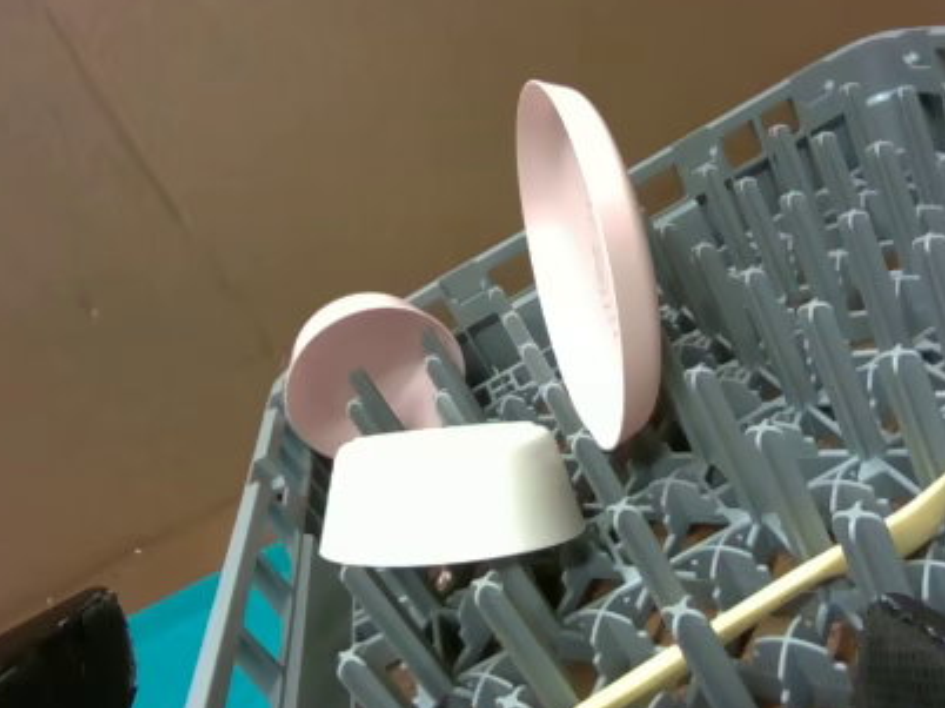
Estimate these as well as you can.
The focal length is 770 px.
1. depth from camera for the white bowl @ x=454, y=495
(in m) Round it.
0.30m
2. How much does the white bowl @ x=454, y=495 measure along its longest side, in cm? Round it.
10cm
